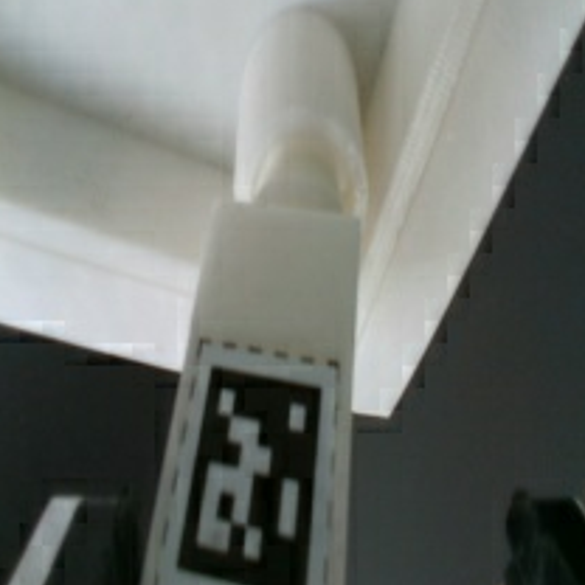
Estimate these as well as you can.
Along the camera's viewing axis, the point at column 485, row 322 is 17.2 centimetres out.
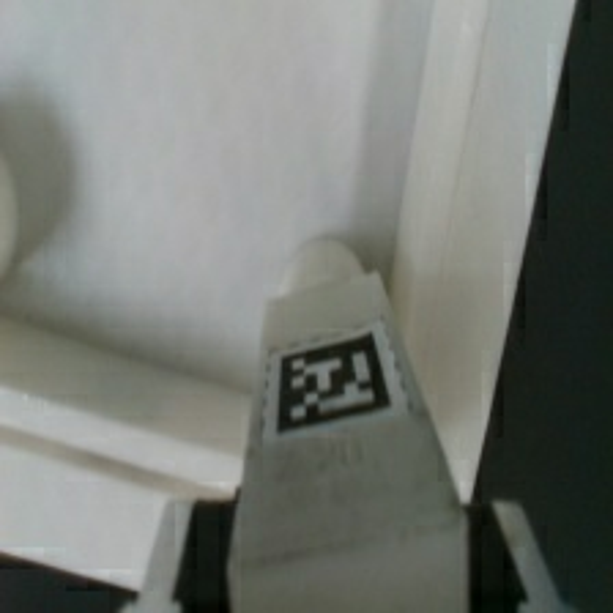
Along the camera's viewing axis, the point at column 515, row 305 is 14.6 centimetres out.
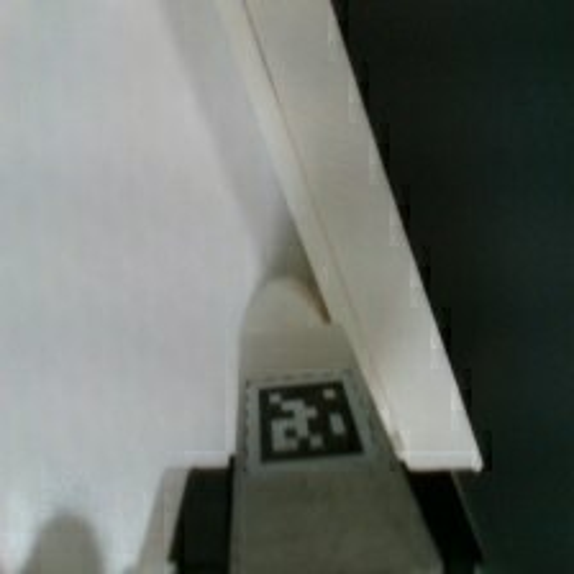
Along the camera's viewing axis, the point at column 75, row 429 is 14.4 centimetres out.
